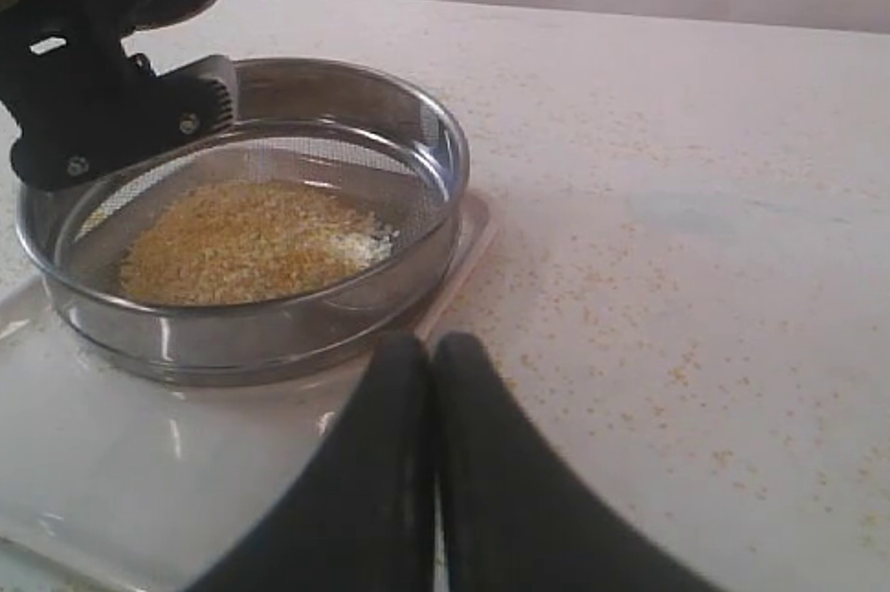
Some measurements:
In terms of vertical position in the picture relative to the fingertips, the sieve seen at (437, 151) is further up.
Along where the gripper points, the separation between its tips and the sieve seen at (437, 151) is 32.8 centimeters.
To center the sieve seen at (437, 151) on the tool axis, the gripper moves 1.5 centimeters right and 7.9 centimeters down.
